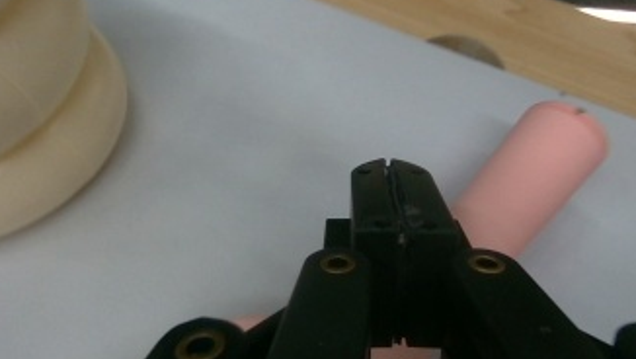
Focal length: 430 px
> Range to the spot at [75, 344]?
0.134 meters
> Looking at this photo, what's the depth of the spot at [246, 24]?
0.206 meters
> How far does the camera sit from the spot at [231, 307]?
0.140 meters
> How far off is the spot at [601, 235] from whoever took this picture?
0.152 meters
> Is the spot at [238, 110] at less than 0.1 meters from the camera? Write 1 for yes and 0 for no.
0
